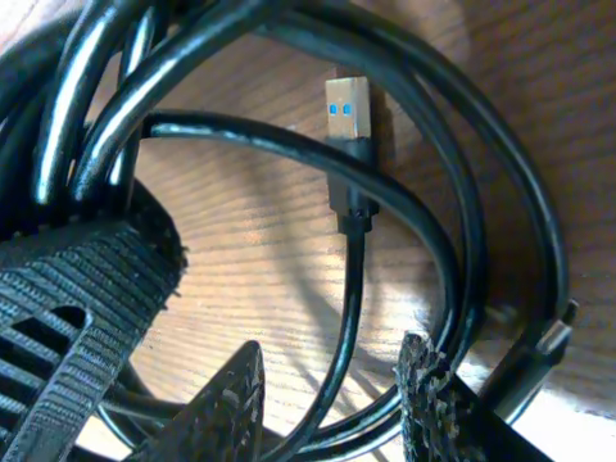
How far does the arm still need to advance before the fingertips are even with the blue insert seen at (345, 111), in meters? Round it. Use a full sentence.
Only counting the approach direction, the blue insert seen at (345, 111) is forward of the fingertip plane by 0.02 meters.

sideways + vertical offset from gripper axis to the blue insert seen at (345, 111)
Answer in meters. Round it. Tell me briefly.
Go 0.01 meters right and 0.06 meters up.

